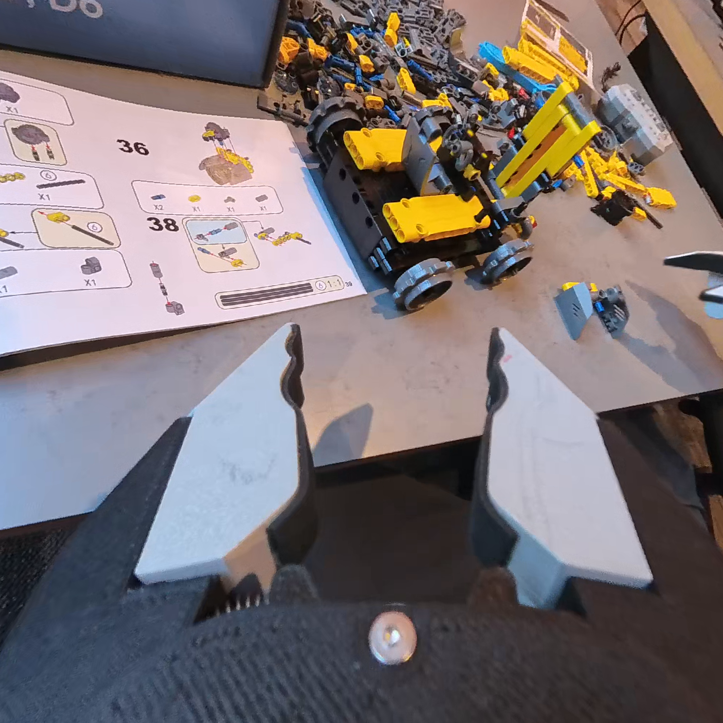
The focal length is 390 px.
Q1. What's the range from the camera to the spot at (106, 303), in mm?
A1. 166 mm

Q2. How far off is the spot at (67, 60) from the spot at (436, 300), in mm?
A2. 228 mm

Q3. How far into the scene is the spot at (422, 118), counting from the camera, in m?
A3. 0.19 m

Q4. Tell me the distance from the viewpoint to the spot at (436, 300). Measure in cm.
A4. 25 cm

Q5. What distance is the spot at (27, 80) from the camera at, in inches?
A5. 7 in

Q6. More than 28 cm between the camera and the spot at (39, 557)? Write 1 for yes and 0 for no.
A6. 1

